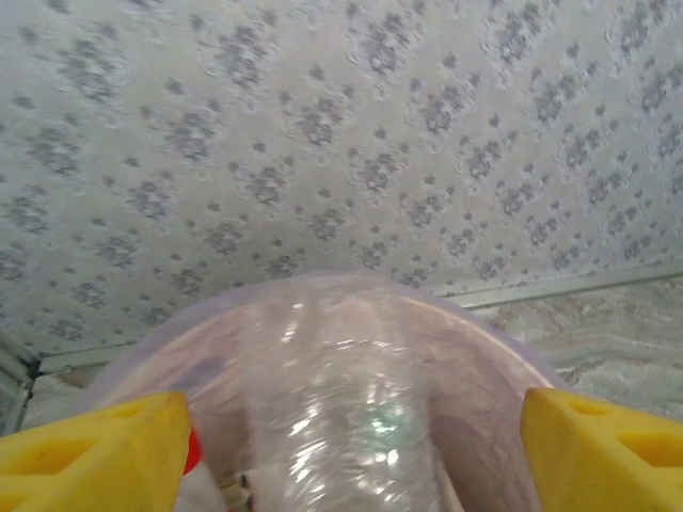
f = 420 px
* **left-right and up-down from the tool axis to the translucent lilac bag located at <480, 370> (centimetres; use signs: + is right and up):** 7.2, -8.6
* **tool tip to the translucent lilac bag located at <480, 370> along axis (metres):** 0.115
